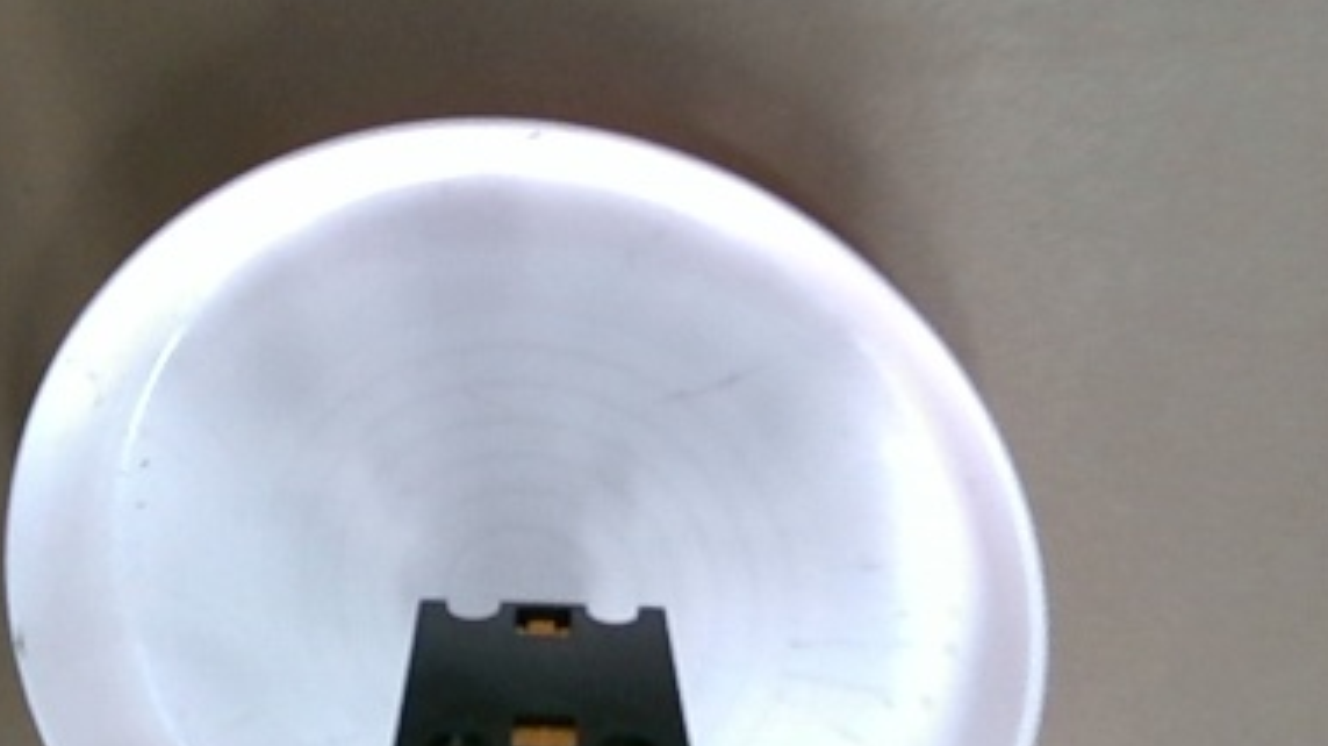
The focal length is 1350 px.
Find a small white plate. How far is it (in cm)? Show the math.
Position in the image: (465, 360)
Edges: (12, 506), (1032, 550)
Span in the image = √((1032 - 12)² + (550 - 506)²) = 1021 px
Real span ≈ 18.2 cm
Distance from the camera = focal length · real span / span in the image = 1350 · 18.2 / 1021 = 24.1 cm
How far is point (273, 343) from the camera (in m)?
0.244
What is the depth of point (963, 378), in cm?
21.7
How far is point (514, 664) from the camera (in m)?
0.154
